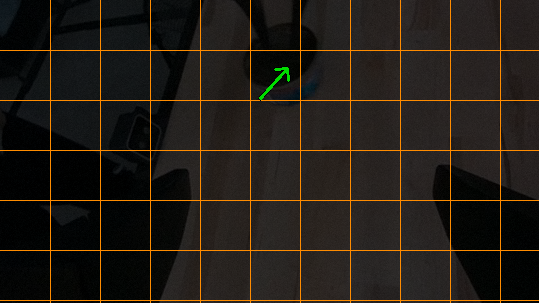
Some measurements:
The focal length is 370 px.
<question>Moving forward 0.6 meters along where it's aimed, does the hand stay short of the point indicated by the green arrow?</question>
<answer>No</answer>
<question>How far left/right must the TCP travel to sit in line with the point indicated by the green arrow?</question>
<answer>0.009 meters left</answer>
